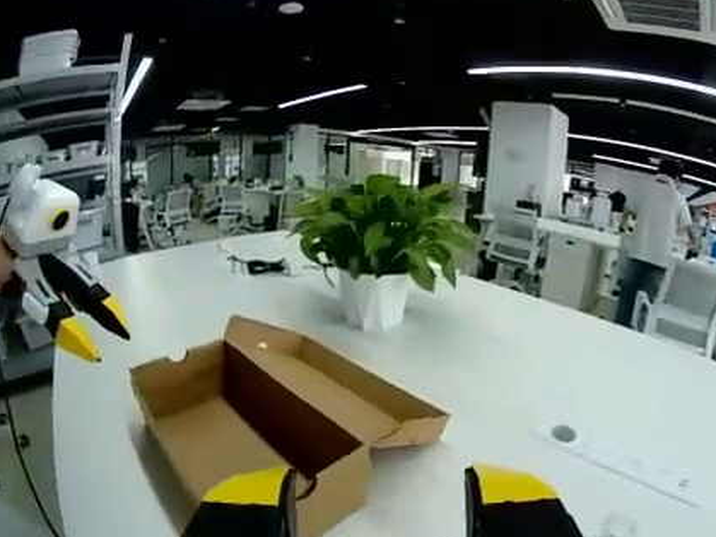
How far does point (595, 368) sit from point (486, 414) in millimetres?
313

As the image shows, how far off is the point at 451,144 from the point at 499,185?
1071 mm

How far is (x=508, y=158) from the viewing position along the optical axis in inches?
208.28

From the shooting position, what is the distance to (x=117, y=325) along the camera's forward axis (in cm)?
30.1

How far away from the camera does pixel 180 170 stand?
592.5 centimetres

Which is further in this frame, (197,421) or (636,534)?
(197,421)

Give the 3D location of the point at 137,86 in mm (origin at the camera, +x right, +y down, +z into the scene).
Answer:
(-3090, -2644, 3891)

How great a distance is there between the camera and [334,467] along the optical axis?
0.268 meters

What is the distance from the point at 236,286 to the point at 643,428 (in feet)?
3.425

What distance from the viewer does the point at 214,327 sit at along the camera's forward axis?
74.3cm

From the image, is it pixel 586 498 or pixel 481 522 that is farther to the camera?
pixel 586 498

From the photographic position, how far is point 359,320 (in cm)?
75.2

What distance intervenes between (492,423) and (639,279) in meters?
2.366

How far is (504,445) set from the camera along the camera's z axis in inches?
16.01

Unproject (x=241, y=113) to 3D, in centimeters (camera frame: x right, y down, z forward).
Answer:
(-222.1, -299.0, 619.5)

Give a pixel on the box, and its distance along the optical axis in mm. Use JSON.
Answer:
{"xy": [275, 404], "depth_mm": 407}

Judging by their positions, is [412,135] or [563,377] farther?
[412,135]

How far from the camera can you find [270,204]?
238.39 inches
